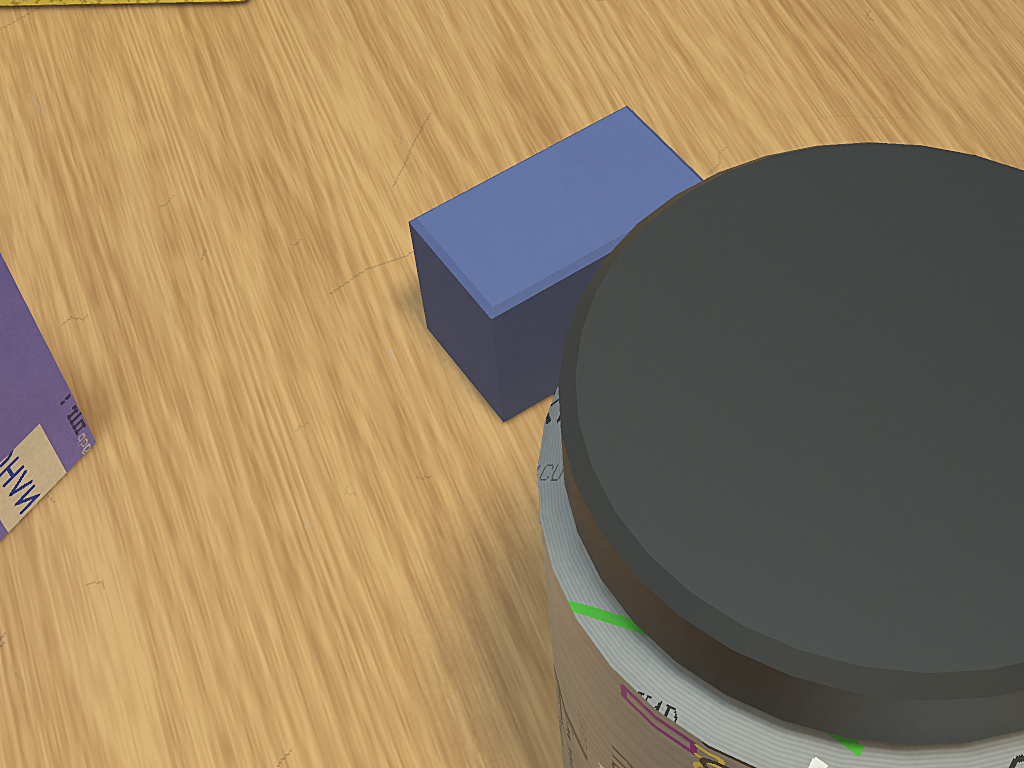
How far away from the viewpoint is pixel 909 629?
6.18 inches

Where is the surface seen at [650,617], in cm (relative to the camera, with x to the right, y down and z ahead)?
(1.5, 2.5, 16.8)

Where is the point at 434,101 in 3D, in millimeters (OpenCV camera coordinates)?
(-18, -65, 364)

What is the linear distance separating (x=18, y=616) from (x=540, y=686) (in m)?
0.10

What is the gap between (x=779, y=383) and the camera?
0.17 m

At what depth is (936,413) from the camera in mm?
171

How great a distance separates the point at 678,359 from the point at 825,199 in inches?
1.17

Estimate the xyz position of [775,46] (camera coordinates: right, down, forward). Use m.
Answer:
(0.061, -0.078, 0.368)

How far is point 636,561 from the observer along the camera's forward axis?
0.16 metres

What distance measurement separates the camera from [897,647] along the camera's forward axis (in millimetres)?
156

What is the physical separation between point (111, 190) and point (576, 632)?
208 millimetres

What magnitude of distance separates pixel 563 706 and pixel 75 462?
13.4 cm

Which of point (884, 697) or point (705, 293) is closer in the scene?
point (884, 697)

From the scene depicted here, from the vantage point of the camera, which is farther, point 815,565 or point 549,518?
point 549,518

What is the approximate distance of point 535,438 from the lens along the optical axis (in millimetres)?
309

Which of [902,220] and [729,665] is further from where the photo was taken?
[902,220]

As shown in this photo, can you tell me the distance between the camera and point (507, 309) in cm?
28.4

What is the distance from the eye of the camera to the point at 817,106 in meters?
0.36

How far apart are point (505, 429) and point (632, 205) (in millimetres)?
51

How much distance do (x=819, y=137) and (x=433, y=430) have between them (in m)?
0.11

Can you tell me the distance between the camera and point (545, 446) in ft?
0.64
